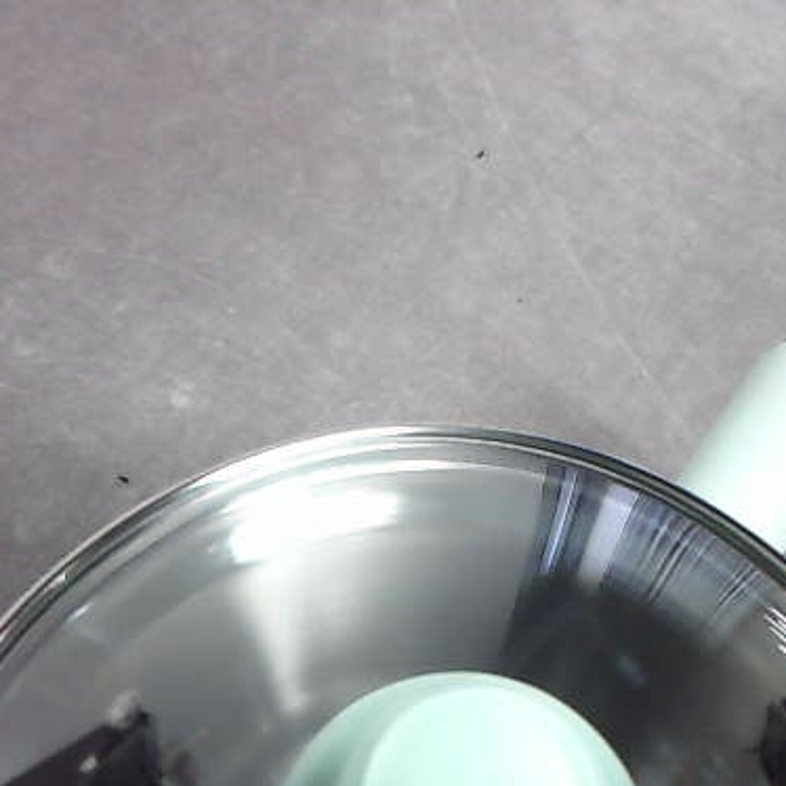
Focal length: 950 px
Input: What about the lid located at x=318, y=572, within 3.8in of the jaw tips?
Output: yep
